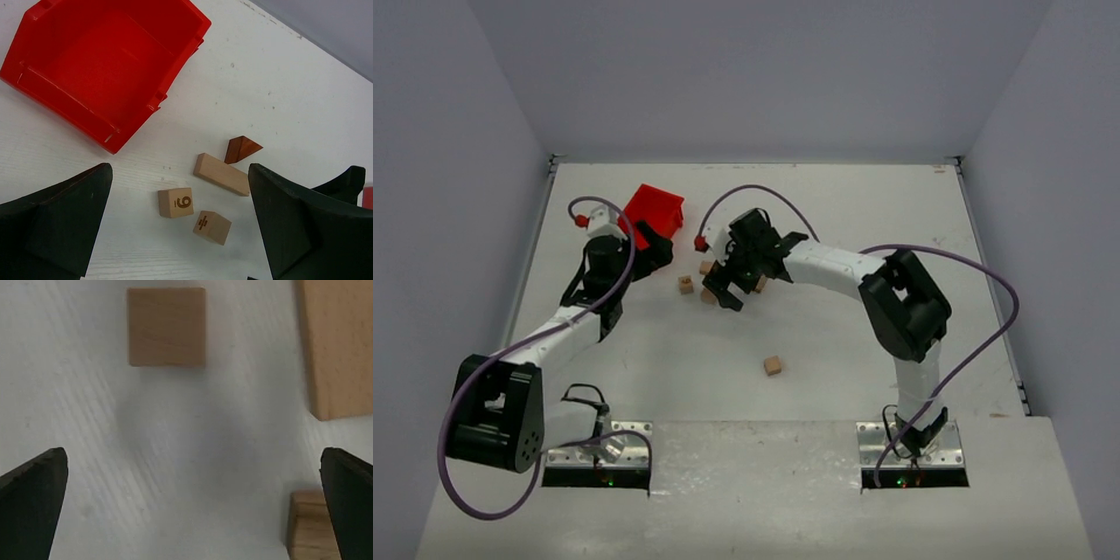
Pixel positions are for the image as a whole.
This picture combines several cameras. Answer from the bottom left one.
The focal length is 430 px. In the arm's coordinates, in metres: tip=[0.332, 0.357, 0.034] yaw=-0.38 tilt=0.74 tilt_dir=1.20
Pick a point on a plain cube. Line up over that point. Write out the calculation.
Plain cube: pixel (166, 326)
Going straight down, the gripper lands at: (199, 419)
Gap right in the image ~ -0.011 m
Gap up in the image ~ 0.042 m
Image right, in the arm's axes = (cos(yaw), sin(yaw)) = (cos(-0.38), sin(-0.38)) = (0.929, -0.371)
Image up, in the arm's axes = (-sin(yaw), cos(yaw)) = (0.371, 0.929)
Move = gap right * image right + gap up * image up = -0.011 * (0.929, -0.371) + 0.042 * (0.371, 0.929) = (0.005, 0.043) m
Target = tip + move = (0.332, 0.357) + (0.005, 0.043) = (0.337, 0.400) m
Distance to move = sqrt(0.005**2 + 0.043**2) = 0.043 m
Already lined up (within 0.02 m)? 0.043 >= 0.02, so no
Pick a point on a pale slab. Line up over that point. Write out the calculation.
Pale slab: pixel (335, 307)
Going straight down, the gripper lands at: (199, 419)
Gap right in the image ~ 0.057 m
Gap up in the image ~ 0.050 m
Image right, in the arm's axes = (cos(yaw), sin(yaw)) = (cos(-0.38), sin(-0.38)) = (0.929, -0.371)
Image up, in the arm's axes = (-sin(yaw), cos(yaw)) = (0.371, 0.929)
Move = gap right * image right + gap up * image up = 0.057 * (0.929, -0.371) + 0.050 * (0.371, 0.929) = (0.072, 0.025) m
Target = tip + move = (0.332, 0.357) + (0.072, 0.025) = (0.404, 0.382) m
Distance to move = sqrt(0.072**2 + 0.025**2) = 0.076 m
Already lined up (within 0.02 m)? 0.076 >= 0.02, so no
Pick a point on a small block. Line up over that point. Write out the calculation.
Small block: pixel (313, 528)
Going straight down, the gripper lands at: (199, 419)
Gap right in the image ~ 0.052 m
Gap up in the image ~ -0.046 m
Image right, in the arm's axes = (cos(yaw), sin(yaw)) = (cos(-0.38), sin(-0.38)) = (0.929, -0.371)
Image up, in the arm's axes = (-sin(yaw), cos(yaw)) = (0.371, 0.929)
Move = gap right * image right + gap up * image up = 0.052 * (0.929, -0.371) + (-0.046) * (0.371, 0.929) = (0.031, -0.062) m
Target = tip + move = (0.332, 0.357) + (0.031, -0.062) = (0.363, 0.295) m
Distance to move = sqrt(0.031**2 + (-0.062)**2) = 0.069 m
Already lined up (within 0.02 m)? 0.069 >= 0.02, so no
